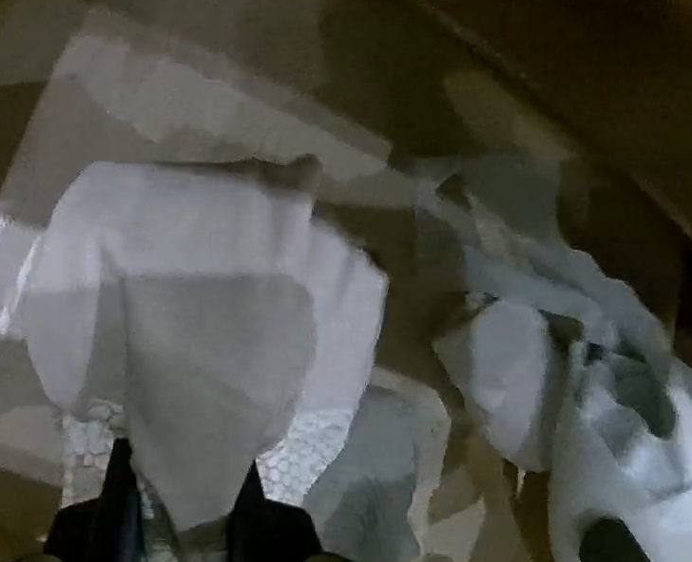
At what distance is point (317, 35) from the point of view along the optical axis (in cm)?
27.0

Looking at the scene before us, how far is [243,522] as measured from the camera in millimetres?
98

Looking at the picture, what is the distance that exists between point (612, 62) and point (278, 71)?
18.0 centimetres

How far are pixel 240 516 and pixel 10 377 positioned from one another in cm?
13.8

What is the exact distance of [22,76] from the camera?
19.8cm

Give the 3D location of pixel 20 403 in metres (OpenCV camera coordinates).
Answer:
(-0.119, 0.047, 0.190)

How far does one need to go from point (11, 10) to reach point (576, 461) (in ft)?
0.901

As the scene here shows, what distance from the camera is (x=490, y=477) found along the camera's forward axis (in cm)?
30.1

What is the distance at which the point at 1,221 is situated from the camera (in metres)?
0.191

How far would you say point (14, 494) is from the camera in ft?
0.608

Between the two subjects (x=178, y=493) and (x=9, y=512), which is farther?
(x=9, y=512)

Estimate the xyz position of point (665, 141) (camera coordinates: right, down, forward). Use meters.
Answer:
(0.081, -0.033, 0.126)

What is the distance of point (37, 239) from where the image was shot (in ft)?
0.651

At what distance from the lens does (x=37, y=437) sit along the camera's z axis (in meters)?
0.192

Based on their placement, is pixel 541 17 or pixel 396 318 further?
pixel 396 318

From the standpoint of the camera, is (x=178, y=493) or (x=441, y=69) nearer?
(x=178, y=493)

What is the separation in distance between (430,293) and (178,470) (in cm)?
19.5
